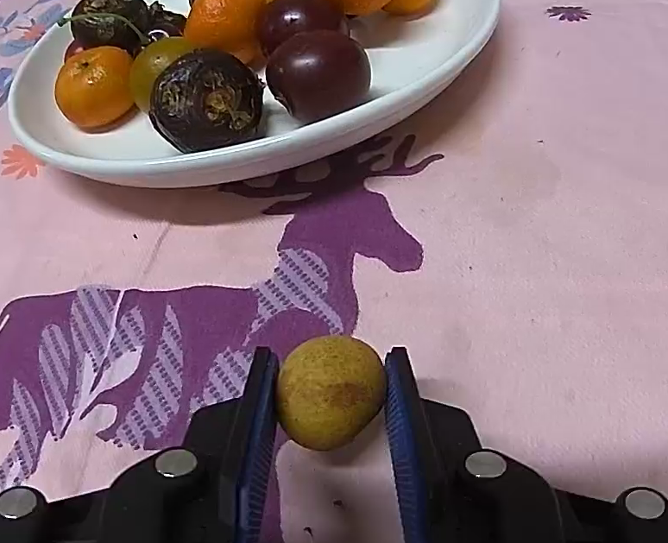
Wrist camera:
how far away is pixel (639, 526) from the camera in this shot 6.3 cm.
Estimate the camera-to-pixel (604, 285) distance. 14.9 cm.
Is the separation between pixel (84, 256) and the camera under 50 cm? Yes.
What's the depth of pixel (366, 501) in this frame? 12.7 cm.
